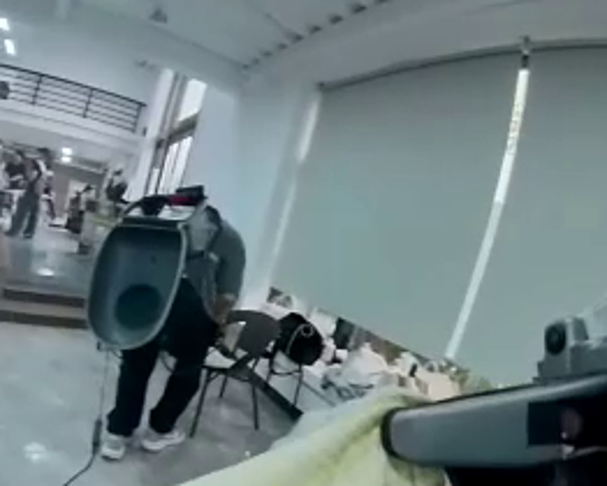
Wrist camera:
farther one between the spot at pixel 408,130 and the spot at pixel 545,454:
The spot at pixel 408,130.
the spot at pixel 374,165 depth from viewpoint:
2.5 m.
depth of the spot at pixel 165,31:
3.2 m.
